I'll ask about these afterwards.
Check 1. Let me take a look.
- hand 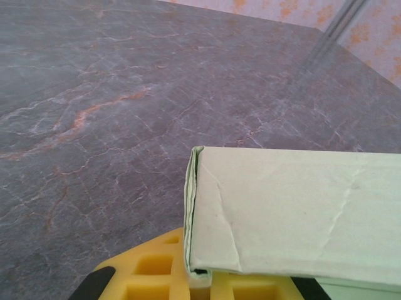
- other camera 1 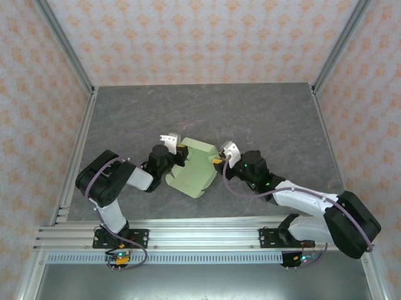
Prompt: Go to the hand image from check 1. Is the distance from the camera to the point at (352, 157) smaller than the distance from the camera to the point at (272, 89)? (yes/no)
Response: Yes

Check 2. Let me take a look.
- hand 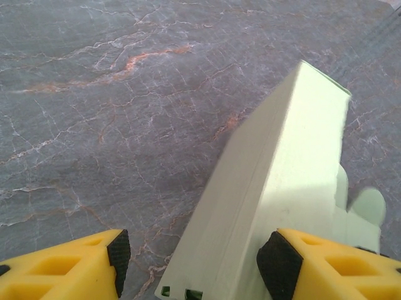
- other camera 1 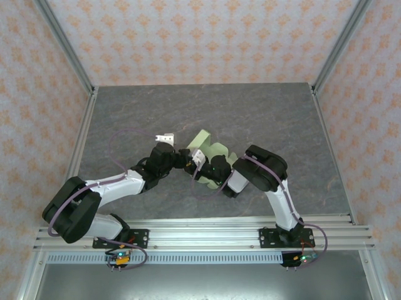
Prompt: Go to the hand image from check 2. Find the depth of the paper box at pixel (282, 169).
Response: 11.5 cm

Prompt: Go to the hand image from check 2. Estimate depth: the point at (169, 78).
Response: 24.4 cm

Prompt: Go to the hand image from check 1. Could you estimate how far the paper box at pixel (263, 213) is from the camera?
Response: 6.2 cm

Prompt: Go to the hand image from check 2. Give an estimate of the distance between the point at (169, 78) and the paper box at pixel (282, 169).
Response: 16.7 cm

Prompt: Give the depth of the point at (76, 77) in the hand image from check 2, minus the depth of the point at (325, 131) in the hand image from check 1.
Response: -9.9 cm

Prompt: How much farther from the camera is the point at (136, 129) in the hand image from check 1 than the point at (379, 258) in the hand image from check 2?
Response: 13.9 cm

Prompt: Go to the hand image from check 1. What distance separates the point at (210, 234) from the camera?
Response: 5.8 cm

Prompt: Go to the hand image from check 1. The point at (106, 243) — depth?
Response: 14.1 cm

